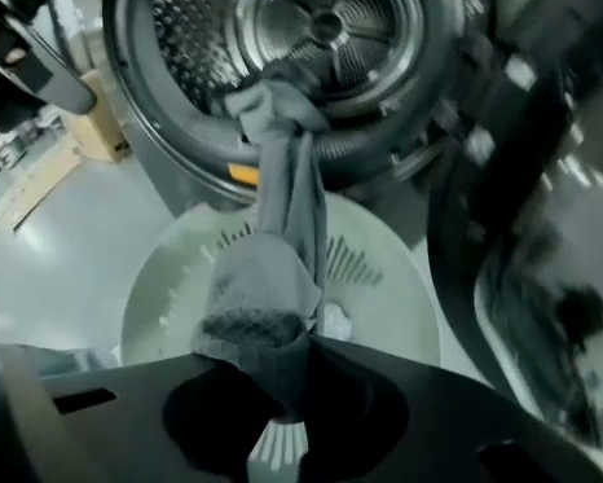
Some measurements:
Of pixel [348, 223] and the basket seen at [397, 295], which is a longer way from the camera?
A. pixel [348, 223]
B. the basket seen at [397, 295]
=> A
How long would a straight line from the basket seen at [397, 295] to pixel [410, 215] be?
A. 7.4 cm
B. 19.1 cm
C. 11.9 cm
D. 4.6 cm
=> C
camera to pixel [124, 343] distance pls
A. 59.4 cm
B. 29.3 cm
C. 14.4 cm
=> C
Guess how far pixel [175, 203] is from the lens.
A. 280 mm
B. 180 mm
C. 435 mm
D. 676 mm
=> C
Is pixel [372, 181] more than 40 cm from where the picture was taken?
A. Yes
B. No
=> B
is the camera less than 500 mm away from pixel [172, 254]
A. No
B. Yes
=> B
